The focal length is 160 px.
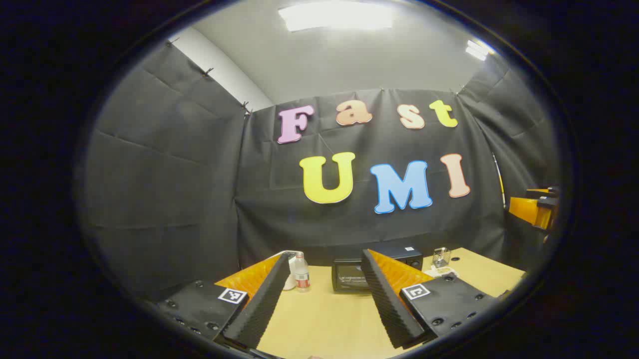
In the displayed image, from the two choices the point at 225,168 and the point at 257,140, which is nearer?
the point at 225,168

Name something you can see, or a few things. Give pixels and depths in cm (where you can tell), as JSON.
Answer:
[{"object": "small bottle", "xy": [301, 271], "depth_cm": 57.4}, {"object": "wooden table", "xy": [320, 319]}, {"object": "electric oven", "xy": [356, 274], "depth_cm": 52.5}, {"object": "glass container", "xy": [442, 258]}]

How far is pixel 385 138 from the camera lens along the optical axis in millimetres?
968

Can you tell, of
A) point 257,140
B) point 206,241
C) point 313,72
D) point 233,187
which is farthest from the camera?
point 313,72

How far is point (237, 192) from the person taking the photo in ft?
3.574

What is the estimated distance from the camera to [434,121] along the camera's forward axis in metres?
0.912

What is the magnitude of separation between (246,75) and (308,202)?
260.1cm

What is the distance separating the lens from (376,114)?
1.024 meters

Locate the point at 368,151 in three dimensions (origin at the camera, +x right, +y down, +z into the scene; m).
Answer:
(0.314, -0.230, 0.974)

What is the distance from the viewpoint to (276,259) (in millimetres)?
133

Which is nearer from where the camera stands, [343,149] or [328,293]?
[328,293]

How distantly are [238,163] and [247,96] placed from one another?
5.093 feet

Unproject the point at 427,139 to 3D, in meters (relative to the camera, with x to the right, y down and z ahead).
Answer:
(0.757, -0.347, 0.898)

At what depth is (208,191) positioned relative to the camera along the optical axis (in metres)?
0.822

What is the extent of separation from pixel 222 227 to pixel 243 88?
7.365ft

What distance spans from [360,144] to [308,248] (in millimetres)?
820

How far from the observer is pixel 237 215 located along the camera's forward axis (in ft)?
3.321

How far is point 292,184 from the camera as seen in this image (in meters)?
1.025
